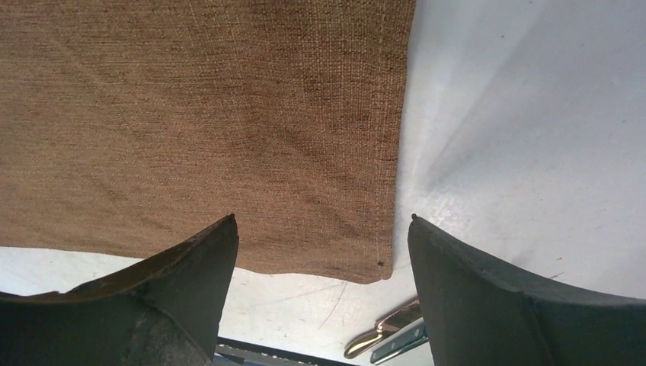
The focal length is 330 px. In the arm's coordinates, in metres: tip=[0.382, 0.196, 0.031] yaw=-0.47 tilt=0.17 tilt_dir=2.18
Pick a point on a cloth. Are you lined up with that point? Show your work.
Cloth: at (193, 110)
Going straight down, the gripper lands at: (327, 194)
Offset right in the picture ~ -0.054 m
Offset up in the picture ~ 0.044 m
Picture right, in the arm's axes = (cos(yaw), sin(yaw)) = (cos(-0.47), sin(-0.47)) = (0.892, -0.453)
Picture up, in the arm's axes = (-sin(yaw), cos(yaw)) = (0.453, 0.892)
Move = offset right * picture right + offset up * picture up = -0.054 * (0.892, -0.453) + 0.044 * (0.453, 0.892) = (-0.028, 0.064) m
Goal = tip + move = (0.382, 0.196) + (-0.028, 0.064) = (0.354, 0.260) m
Length of the move = sqrt((-0.028)**2 + 0.064**2) = 0.070 m
Lined up (within 0.02 m)? 0.070 >= 0.02, so no
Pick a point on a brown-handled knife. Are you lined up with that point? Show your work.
Brown-handled knife: at (407, 314)
Going straight down, the gripper lands at: (327, 194)
Offset right in the picture ~ 0.063 m
Offset up in the picture ~ -0.134 m
Picture right, in the arm's axes = (cos(yaw), sin(yaw)) = (cos(-0.47), sin(-0.47)) = (0.892, -0.453)
Picture up, in the arm's axes = (-sin(yaw), cos(yaw)) = (0.453, 0.892)
Move = offset right * picture right + offset up * picture up = 0.063 * (0.892, -0.453) + (-0.134) * (0.453, 0.892) = (-0.005, -0.148) m
Goal = tip + move = (0.382, 0.196) + (-0.005, -0.148) = (0.377, 0.048) m
Length of the move = sqrt((-0.005)**2 + (-0.148)**2) = 0.148 m
Lined up (within 0.02 m)? 0.148 >= 0.02, so no
